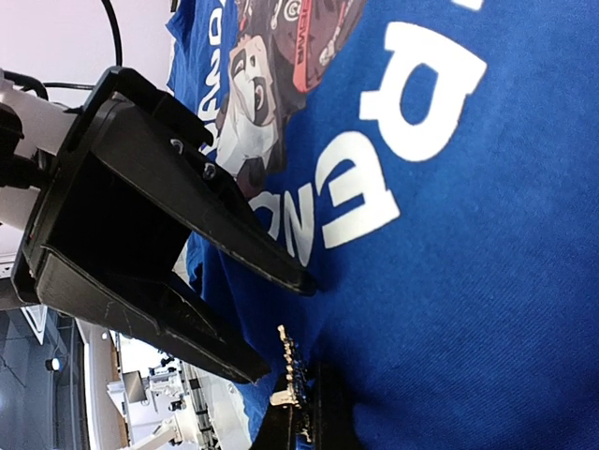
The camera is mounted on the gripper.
Query: From the camera's view, does the T-shirt at 408,141 sit left or right of the gripper?
Result: Right
Query: Tell me: left or right, which way does the white lettering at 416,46 have to move in this photo to be in line with the gripper?
Result: Left
Query: If the robot picked up the white lettering and carried it over to the T-shirt at 408,141, would it move up or down in the image?
Result: Down
